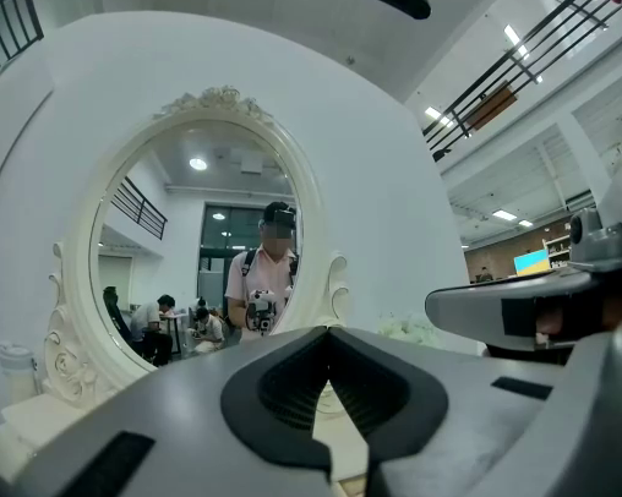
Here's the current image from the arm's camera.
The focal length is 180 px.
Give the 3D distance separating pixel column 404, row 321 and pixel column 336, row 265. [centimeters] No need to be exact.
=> 18cm.
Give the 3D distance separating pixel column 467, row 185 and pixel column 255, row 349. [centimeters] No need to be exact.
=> 358cm.
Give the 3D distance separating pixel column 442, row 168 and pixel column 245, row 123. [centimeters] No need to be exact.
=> 326cm.
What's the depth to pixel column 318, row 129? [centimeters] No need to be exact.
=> 51cm.
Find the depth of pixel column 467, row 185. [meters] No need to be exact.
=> 2.32m.
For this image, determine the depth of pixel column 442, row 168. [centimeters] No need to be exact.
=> 245cm.
